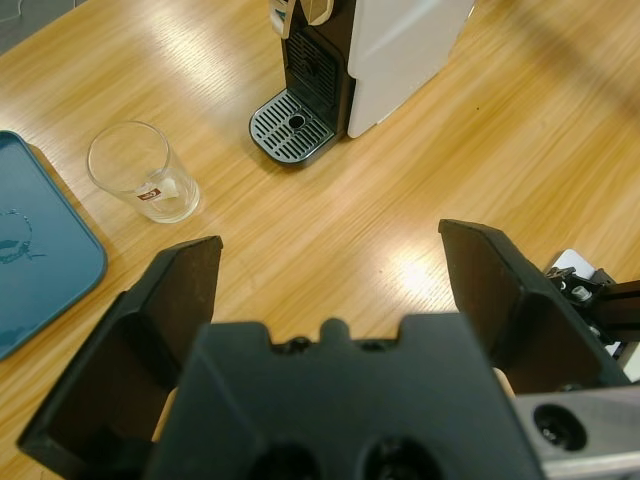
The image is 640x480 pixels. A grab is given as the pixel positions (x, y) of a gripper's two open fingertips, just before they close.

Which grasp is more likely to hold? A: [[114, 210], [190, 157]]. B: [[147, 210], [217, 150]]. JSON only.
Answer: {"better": "A", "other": "finger_hits_object"}

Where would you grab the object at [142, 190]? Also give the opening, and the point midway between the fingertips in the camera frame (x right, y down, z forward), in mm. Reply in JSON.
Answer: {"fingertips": [[108, 201], [174, 142]], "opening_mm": 85, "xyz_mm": [-179, -86, 288]}

